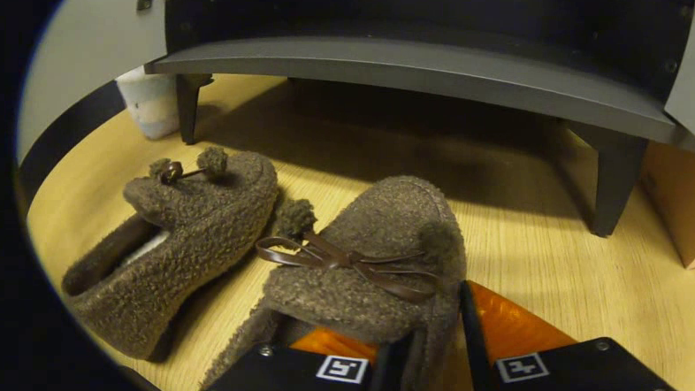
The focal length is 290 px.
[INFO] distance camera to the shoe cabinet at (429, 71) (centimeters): 14
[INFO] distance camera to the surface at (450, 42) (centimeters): 21
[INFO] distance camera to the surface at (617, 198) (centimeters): 15
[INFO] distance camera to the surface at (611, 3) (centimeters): 14
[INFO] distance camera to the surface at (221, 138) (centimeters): 38
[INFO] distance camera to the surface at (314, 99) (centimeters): 43
